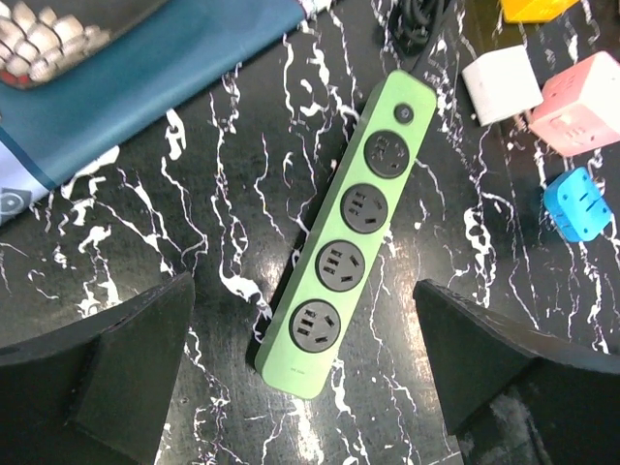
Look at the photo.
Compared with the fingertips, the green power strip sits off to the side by 1 inch to the right.
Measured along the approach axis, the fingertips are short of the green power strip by 4 inches.
